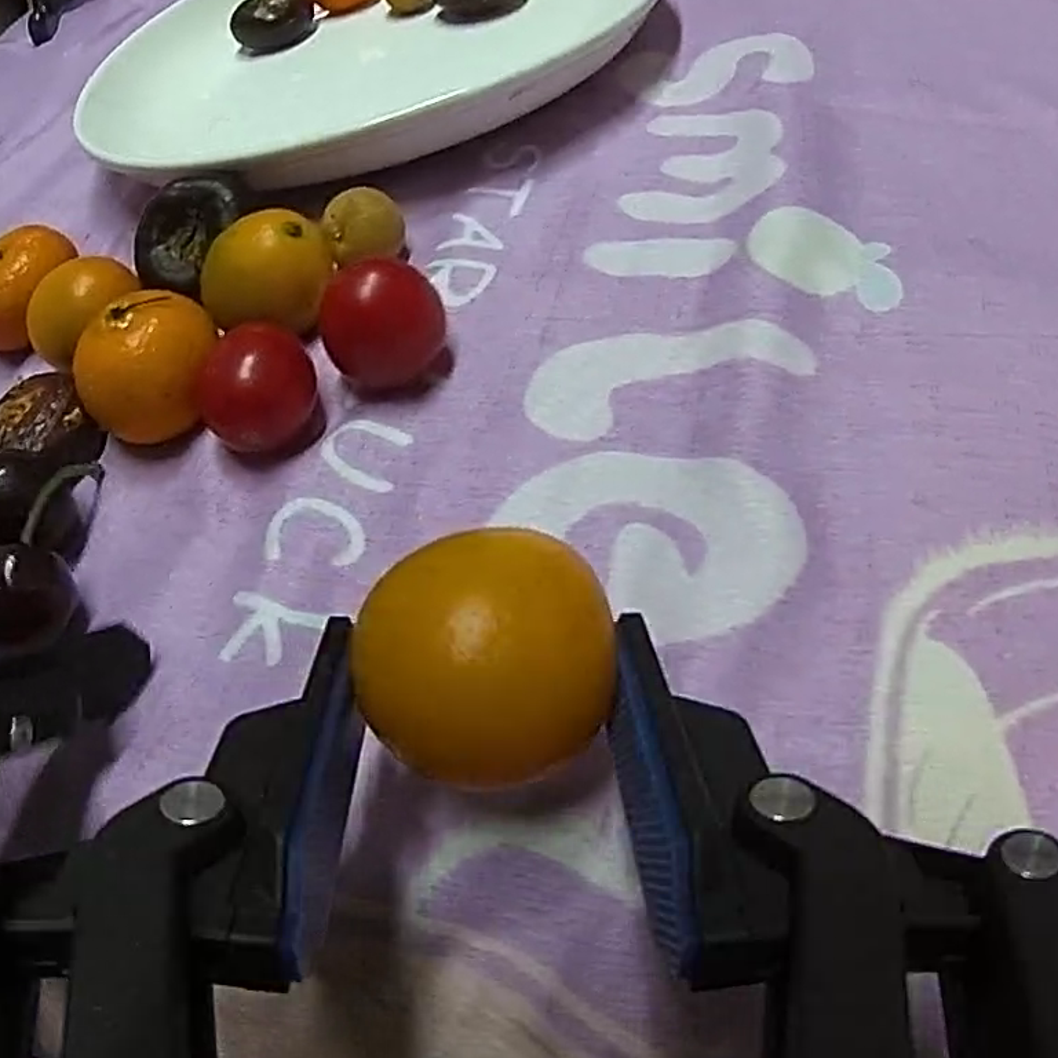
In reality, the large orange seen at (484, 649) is 3.4 cm wide.
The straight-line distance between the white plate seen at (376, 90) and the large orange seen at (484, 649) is 26.7 cm.
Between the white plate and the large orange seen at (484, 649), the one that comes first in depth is the large orange.
